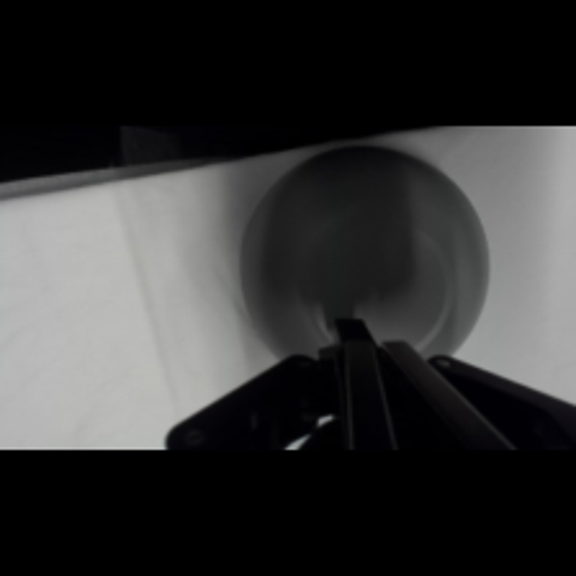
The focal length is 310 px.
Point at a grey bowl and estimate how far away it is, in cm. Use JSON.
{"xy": [379, 237], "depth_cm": 17.3}
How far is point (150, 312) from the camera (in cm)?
23.7
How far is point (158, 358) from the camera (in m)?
0.247
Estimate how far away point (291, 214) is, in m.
0.185
